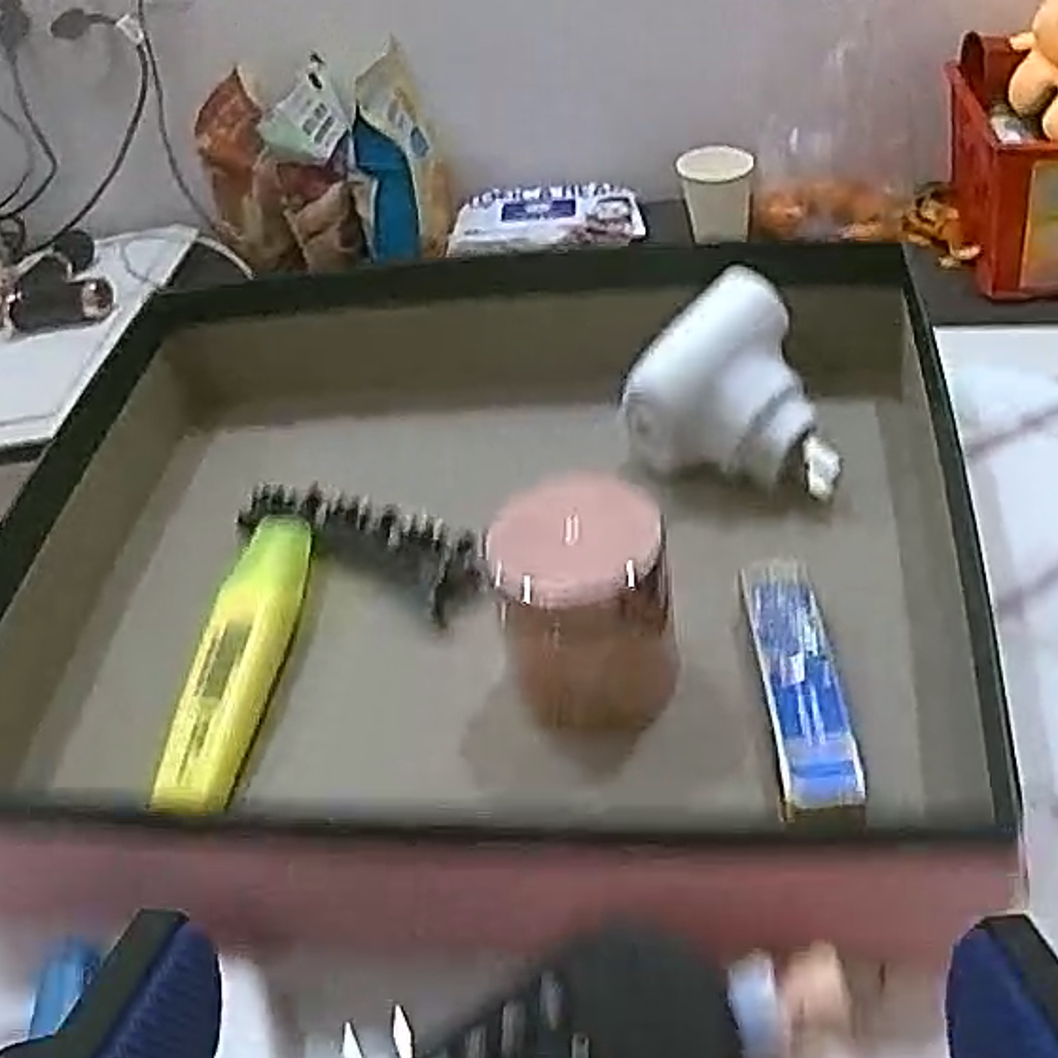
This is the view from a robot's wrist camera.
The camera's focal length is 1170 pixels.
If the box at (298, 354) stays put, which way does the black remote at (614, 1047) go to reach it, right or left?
Left.
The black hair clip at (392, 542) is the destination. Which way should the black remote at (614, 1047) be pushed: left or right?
Left.
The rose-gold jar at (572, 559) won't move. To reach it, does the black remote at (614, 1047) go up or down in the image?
Up.
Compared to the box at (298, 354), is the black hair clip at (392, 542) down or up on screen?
Down.
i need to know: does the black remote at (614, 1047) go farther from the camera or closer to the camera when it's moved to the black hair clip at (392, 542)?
Farther.
